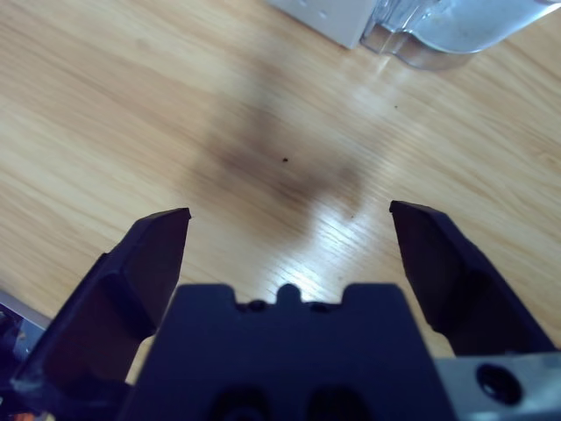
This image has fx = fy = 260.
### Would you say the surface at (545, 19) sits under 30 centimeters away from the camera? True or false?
True

